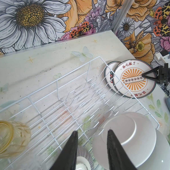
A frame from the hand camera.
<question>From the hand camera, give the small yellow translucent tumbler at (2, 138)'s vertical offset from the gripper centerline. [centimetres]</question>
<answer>down: 10.2 cm</answer>
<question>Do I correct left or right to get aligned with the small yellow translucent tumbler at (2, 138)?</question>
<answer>left</answer>
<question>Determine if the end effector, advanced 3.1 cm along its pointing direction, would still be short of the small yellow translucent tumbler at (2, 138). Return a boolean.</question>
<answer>true</answer>
